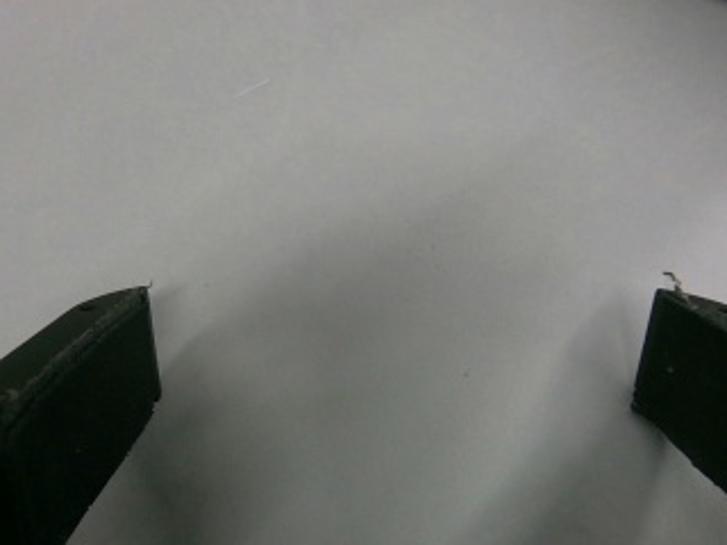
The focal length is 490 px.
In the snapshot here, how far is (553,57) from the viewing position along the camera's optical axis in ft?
0.462

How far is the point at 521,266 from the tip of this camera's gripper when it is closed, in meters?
0.029

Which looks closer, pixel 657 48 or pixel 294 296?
pixel 294 296

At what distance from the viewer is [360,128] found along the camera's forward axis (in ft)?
0.422

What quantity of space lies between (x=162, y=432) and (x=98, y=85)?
3.85 inches

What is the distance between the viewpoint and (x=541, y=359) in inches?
4.10

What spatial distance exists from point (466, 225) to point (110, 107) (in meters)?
0.099

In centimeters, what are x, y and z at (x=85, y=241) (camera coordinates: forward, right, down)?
(11.3, -6.5, -0.7)

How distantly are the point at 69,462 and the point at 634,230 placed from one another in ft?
0.397

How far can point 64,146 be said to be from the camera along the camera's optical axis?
0.124 m

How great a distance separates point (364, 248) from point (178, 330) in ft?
0.147

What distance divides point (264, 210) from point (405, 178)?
0.116ft

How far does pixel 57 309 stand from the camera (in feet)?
0.347

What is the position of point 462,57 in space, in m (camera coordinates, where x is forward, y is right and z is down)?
(0.140, 0.028, -0.061)

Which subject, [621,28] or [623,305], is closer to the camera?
[623,305]

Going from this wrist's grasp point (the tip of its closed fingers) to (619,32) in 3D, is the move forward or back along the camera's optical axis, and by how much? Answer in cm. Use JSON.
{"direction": "forward", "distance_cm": 3.3}

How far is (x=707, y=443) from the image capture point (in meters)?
0.075

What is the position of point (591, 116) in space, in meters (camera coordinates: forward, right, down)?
(0.132, 0.061, -0.042)

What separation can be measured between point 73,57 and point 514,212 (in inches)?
5.11

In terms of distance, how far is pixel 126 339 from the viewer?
0.243ft

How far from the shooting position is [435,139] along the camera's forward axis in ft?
0.418

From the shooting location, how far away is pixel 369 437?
0.097 meters

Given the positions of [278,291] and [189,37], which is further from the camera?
[189,37]

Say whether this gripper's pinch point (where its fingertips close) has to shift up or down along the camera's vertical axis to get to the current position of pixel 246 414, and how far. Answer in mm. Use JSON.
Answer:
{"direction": "down", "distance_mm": 22}

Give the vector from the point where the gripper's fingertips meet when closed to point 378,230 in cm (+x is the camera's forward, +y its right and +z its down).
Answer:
(0.3, -0.4, -1.6)
